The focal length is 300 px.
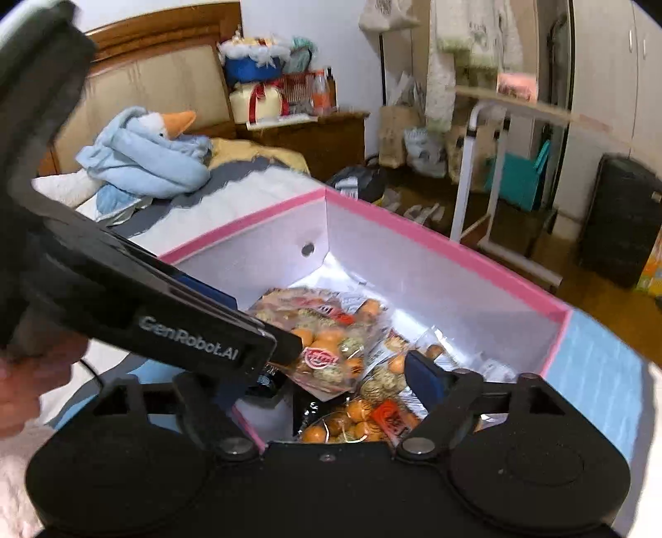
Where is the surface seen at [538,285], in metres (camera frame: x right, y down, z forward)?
(0.804, -0.007, 0.966)

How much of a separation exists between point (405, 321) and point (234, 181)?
551mm

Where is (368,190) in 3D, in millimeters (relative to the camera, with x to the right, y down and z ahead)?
(142, -318, 977)

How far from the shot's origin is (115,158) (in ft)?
1.829

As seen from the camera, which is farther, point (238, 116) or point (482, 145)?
point (482, 145)

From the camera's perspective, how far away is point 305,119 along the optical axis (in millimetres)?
886

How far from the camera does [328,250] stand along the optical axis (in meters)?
0.388

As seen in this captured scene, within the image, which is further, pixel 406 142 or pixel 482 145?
pixel 406 142

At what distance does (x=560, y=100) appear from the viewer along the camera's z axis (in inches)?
39.60

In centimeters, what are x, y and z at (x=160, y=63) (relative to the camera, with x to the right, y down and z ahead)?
(-53.3, -72.2, 69.0)

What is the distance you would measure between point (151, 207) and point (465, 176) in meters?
0.795

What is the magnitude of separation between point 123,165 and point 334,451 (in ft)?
2.504

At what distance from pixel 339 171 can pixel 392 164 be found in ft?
1.826

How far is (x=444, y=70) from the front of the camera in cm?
87.8

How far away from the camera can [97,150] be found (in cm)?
54.7

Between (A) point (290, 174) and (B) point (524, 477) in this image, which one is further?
(A) point (290, 174)

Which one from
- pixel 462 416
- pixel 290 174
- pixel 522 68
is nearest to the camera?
pixel 462 416

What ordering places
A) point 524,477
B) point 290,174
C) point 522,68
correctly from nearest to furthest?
point 524,477
point 290,174
point 522,68

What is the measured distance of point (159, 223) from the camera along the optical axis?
22.05 inches

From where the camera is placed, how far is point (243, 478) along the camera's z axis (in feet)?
0.151

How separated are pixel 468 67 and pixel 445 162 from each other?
494 mm

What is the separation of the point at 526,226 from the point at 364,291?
3.668 ft

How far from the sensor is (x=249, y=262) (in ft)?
1.103
